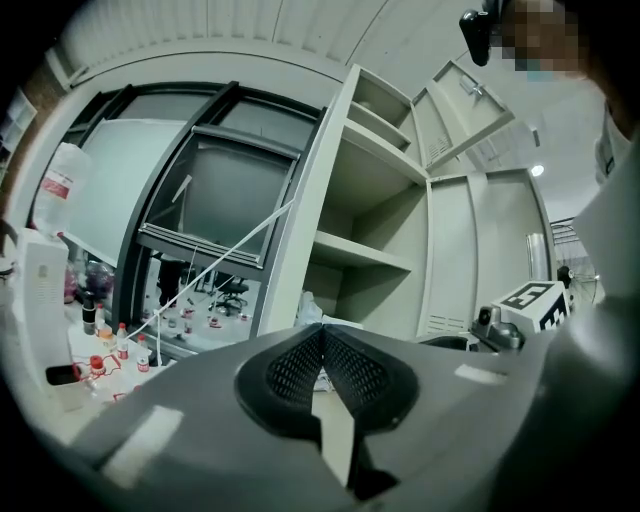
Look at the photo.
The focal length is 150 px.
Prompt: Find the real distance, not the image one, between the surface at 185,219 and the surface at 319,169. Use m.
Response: About 1.15 m, straight-line.

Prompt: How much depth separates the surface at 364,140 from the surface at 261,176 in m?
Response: The gap is 0.70 m.

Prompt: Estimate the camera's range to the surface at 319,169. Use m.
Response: Roughly 0.21 m from the viewpoint.

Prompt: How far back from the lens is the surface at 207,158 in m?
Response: About 0.84 m.

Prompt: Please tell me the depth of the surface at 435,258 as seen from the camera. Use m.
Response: That's 0.28 m.

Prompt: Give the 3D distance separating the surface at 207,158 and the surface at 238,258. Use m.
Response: Around 0.84 m, point to point.

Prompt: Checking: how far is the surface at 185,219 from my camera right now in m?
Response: About 0.83 m.

